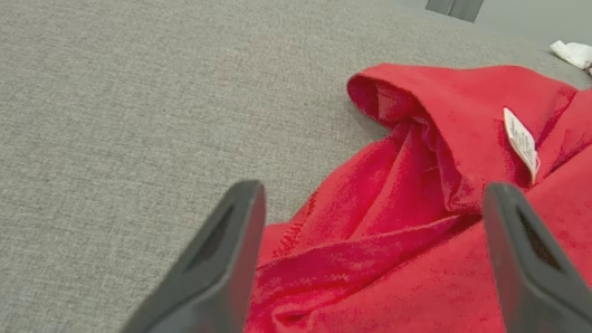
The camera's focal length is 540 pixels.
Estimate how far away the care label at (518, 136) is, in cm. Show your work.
Actual size ≈ 3.2 cm
Edge pixels: (504, 110), (537, 169)
Size in pixels = √((537 - 504)² + (169 - 110)²) = 68 px
Depth = focal length · actual size / size in pixels = 540 · 3.2 / 68 = 25.4 cm
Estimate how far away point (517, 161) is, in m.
0.25
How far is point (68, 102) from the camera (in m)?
0.23
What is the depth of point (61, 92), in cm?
23.9
